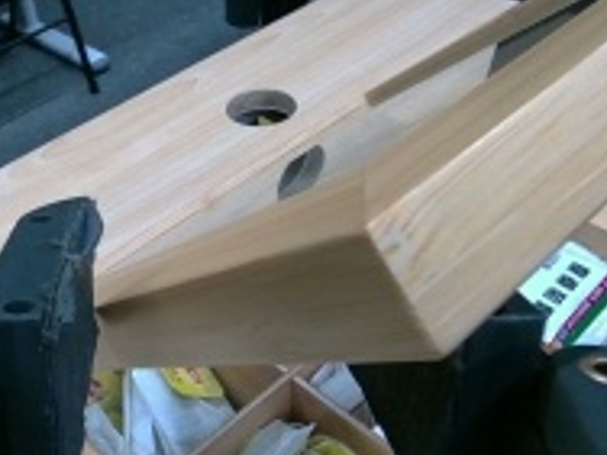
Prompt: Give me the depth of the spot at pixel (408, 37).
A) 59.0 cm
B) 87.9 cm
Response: A) 59.0 cm

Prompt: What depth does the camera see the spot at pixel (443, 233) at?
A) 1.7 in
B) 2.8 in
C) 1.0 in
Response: B) 2.8 in

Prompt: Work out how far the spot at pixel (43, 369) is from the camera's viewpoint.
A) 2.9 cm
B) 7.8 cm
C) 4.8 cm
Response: B) 7.8 cm

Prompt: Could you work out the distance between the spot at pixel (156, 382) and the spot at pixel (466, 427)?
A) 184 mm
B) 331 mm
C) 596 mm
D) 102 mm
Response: A) 184 mm

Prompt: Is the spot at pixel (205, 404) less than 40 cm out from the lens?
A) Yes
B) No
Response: A) Yes

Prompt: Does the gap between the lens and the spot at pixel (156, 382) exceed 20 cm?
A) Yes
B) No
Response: A) Yes

